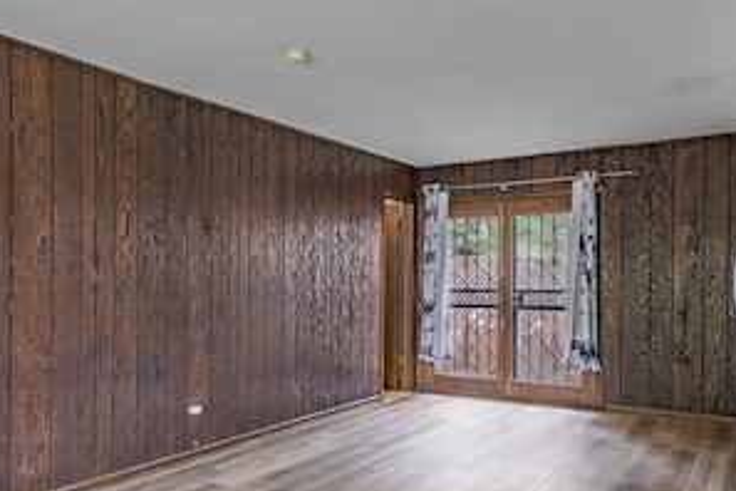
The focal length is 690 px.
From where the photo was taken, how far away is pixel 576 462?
14.4 ft

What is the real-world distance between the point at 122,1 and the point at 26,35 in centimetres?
71

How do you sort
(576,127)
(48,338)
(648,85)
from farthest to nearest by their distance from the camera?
1. (576,127)
2. (648,85)
3. (48,338)

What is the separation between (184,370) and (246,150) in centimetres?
161

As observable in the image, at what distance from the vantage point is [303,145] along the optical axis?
5522 millimetres

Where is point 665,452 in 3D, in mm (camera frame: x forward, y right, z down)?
(4687, 1961, 1396)

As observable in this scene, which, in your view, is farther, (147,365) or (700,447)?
(700,447)

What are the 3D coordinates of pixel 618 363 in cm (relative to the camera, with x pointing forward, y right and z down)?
(616, 216, 105)

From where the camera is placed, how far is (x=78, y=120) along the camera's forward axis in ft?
11.8

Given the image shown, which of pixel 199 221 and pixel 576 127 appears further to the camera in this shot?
pixel 576 127

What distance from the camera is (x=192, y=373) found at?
14.1 ft

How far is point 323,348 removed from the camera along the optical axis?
5.71 metres

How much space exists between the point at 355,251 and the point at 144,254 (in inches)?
100

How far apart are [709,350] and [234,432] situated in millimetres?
3911

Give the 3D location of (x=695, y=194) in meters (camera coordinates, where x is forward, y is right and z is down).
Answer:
(5.92, 2.65, -0.39)

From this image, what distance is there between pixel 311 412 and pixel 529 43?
3.33m

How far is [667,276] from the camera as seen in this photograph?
19.7 feet

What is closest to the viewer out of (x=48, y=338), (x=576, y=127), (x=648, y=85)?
(x=48, y=338)

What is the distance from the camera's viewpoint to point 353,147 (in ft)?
20.2

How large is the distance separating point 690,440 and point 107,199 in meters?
4.30

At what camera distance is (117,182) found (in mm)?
3824

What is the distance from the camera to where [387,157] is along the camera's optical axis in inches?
263

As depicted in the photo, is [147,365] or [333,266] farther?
[333,266]
